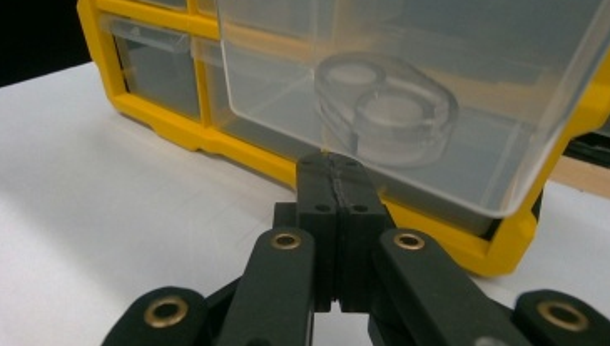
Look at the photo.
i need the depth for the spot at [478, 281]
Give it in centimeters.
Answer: about 23.2 centimeters
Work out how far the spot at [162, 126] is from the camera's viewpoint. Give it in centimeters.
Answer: about 33.9 centimeters
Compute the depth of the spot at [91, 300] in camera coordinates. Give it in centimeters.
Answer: about 20.6 centimeters
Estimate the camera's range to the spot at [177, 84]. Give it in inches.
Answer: about 12.5 inches
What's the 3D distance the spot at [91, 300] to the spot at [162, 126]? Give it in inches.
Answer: about 7.0 inches
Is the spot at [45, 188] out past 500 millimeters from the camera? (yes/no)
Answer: no
